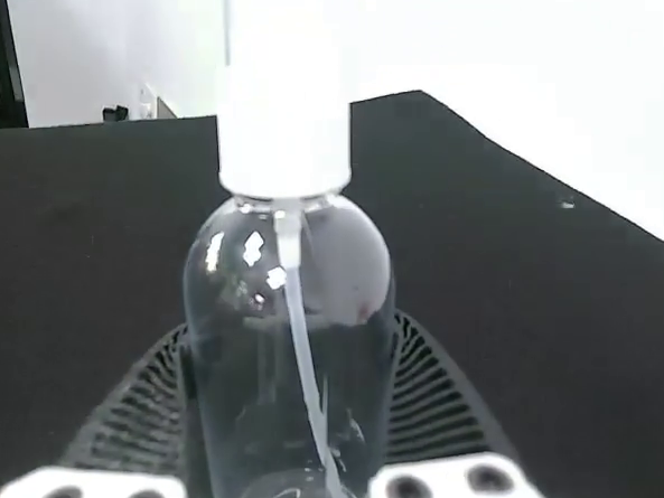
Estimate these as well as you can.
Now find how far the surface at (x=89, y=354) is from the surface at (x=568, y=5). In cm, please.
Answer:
37.5 centimeters.
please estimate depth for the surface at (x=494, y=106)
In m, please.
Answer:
0.431 meters.
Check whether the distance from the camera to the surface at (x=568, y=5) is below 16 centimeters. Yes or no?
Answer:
No.
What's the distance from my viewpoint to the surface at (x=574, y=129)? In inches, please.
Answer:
15.0 inches.
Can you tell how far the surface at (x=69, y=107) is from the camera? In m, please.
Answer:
1.441 meters.
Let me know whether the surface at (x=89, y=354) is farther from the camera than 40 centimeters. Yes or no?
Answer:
No.
